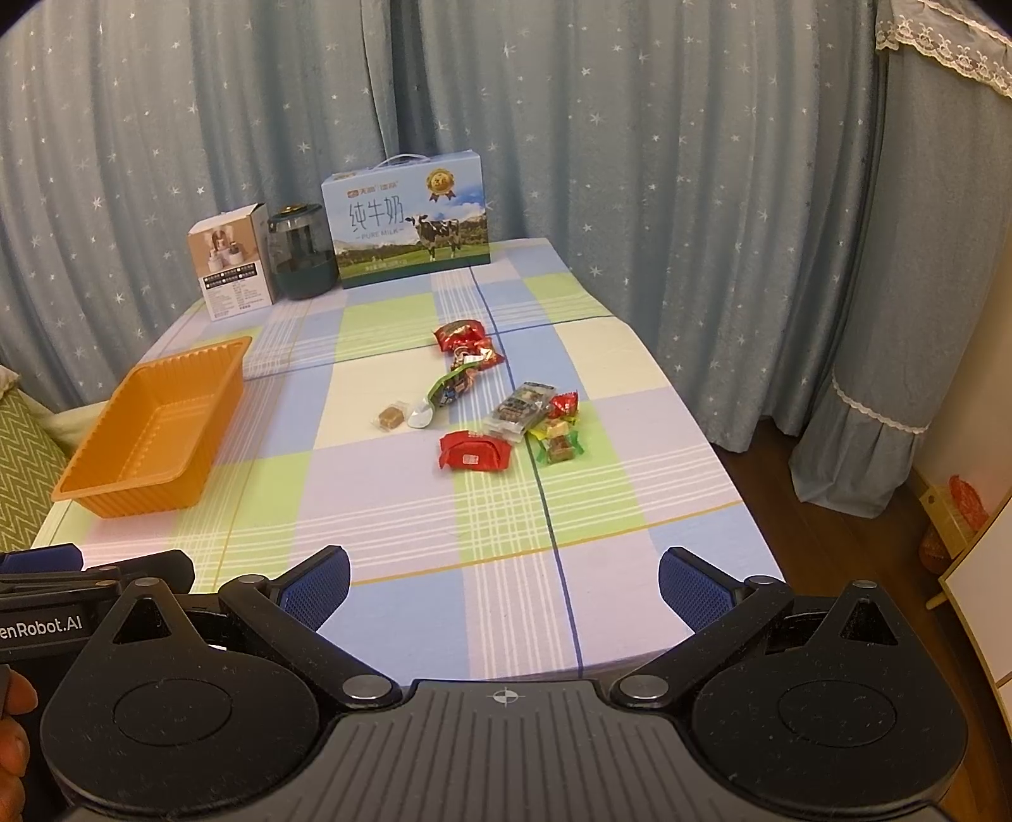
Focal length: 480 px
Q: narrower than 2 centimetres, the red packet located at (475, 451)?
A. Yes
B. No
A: B
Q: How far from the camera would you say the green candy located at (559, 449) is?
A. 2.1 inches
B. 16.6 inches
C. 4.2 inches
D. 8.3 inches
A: B
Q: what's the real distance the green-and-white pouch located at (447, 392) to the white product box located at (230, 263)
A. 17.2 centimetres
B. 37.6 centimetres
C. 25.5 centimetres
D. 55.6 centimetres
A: D
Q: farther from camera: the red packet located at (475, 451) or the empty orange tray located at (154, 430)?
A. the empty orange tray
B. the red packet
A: A
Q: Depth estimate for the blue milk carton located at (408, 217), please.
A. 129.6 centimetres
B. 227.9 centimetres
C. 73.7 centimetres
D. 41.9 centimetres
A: C
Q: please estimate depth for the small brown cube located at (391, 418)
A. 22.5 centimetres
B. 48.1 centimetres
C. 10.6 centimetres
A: B
